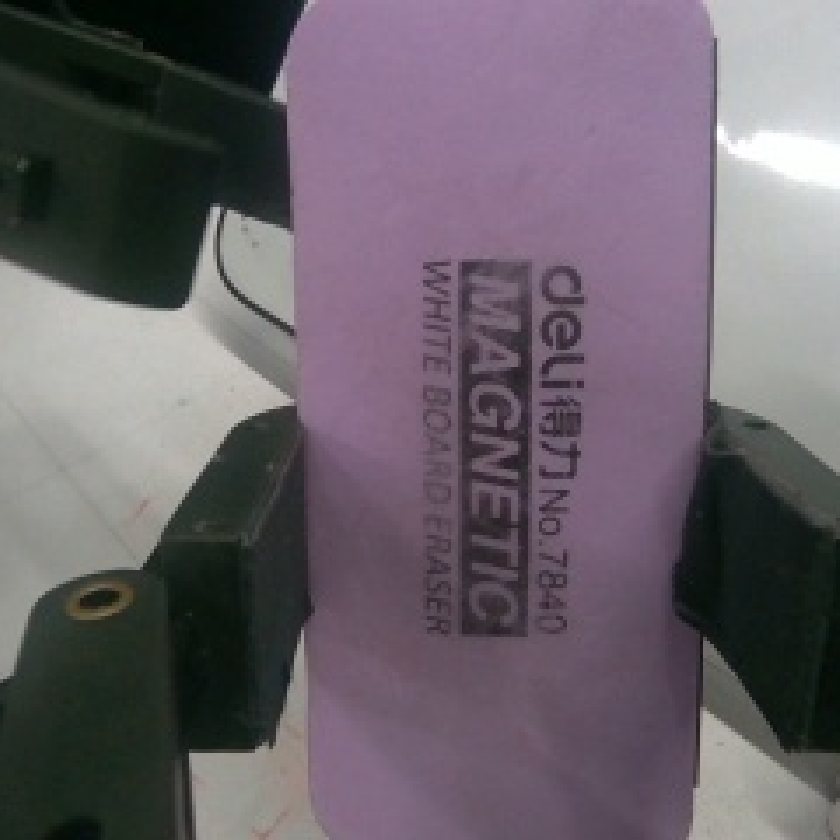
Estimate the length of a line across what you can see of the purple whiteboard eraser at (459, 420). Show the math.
Actual size: about 4.8 cm
Edges: (306, 420), (701, 420)
Apparent size = 701 - 306 = 395 px
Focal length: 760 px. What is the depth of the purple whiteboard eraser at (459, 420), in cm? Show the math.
Depth = focal length * actual size / apparent size = 760 * 4.8 / 395 = 9.2 cm
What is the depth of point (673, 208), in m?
0.087
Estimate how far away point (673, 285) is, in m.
0.088
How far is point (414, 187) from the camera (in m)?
0.089
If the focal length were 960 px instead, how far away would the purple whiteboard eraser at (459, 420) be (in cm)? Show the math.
Depth = focal length * actual size / apparent size = 960 * 4.8 / 395 = 11.7 cm
